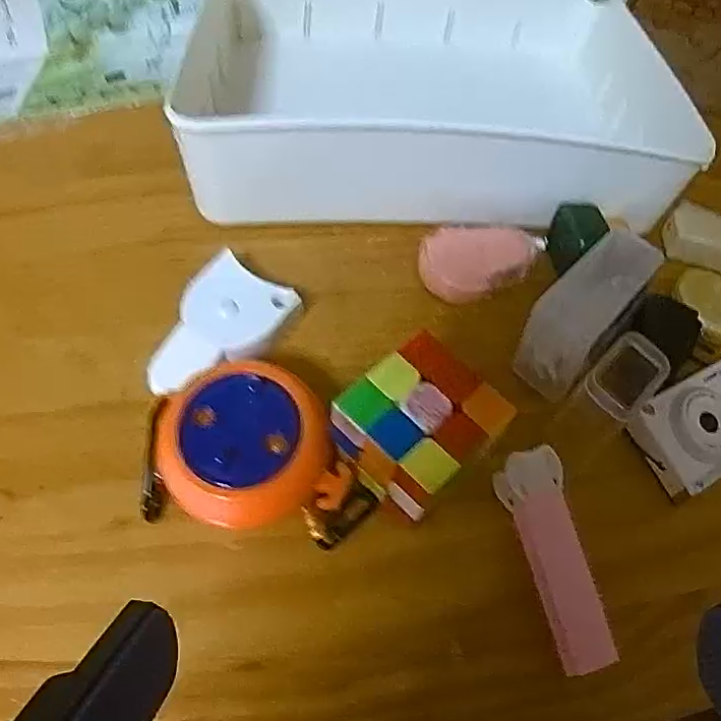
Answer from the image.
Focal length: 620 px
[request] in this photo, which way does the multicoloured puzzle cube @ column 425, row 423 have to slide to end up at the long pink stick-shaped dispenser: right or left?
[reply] right
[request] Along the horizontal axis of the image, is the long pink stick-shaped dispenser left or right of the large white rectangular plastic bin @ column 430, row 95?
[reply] right
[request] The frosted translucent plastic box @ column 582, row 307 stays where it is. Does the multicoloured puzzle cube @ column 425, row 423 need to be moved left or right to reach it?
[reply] right
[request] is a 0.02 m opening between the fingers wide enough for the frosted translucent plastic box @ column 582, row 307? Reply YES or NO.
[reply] NO
